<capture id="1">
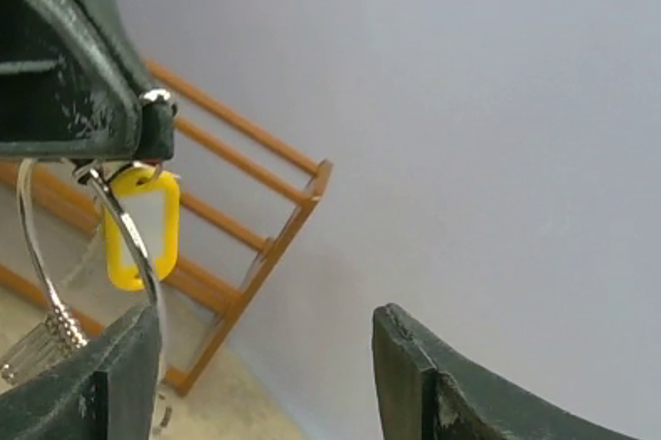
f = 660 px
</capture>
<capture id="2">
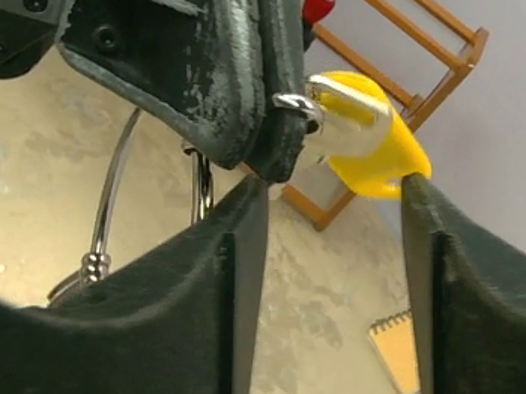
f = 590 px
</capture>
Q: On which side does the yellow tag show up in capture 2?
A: right
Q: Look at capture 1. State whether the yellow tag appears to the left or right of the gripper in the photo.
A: left
